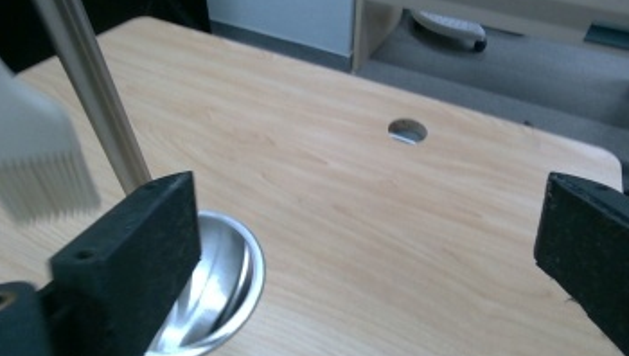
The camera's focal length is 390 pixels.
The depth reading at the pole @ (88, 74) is 0.203 metres.
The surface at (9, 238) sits 0.384 metres from the camera.
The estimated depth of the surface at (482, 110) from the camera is 1.510 metres.
